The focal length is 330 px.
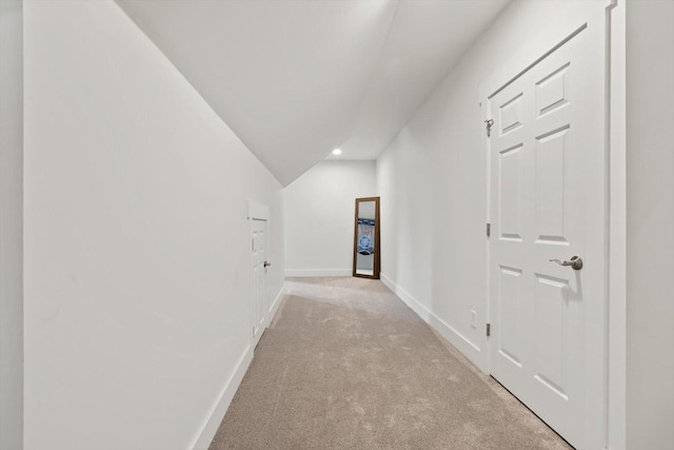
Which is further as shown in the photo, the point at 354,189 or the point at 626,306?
the point at 354,189

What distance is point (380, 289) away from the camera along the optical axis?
5359mm

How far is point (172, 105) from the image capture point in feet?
3.63

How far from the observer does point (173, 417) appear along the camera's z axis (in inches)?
42.5

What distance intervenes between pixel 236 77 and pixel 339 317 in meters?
2.80

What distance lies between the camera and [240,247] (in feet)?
7.00

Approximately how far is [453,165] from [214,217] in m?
2.03

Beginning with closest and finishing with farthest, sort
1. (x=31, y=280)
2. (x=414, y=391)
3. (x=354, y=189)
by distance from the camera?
1. (x=31, y=280)
2. (x=414, y=391)
3. (x=354, y=189)

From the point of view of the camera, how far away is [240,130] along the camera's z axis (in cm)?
196

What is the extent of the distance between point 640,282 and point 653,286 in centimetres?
5

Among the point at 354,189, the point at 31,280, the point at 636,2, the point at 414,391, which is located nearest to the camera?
the point at 31,280

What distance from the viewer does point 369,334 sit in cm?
301

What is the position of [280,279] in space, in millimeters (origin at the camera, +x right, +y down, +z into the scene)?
(-787, 765, 4566)

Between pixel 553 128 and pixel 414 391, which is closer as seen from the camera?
pixel 553 128

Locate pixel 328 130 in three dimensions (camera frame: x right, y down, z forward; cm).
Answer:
(-9, -96, 331)

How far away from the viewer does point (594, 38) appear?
1.36m

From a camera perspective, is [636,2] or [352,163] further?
[352,163]

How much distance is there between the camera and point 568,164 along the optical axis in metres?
1.53

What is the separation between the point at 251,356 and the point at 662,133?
2.48m

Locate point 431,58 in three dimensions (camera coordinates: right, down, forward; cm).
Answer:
(76, -134, 264)

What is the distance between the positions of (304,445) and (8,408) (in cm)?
123

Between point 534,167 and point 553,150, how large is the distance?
146 millimetres

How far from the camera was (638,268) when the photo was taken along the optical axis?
3.97ft
